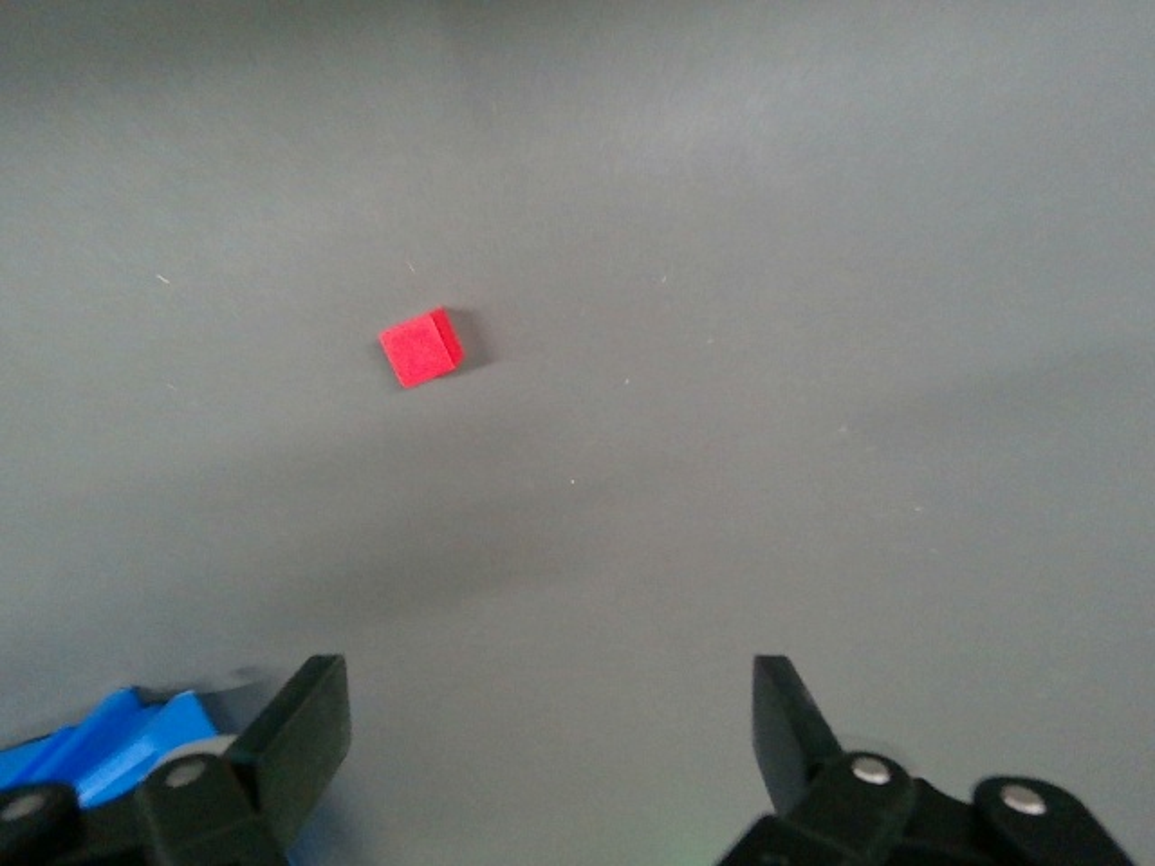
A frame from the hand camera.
Operator: How wide do my fingers need to spread to hold the red cube seen at (423, 350)?
Robot: 1.7 in
Operator: I'd like the distance from the camera to the red cube seen at (423, 350).
Robot: 16.6 in
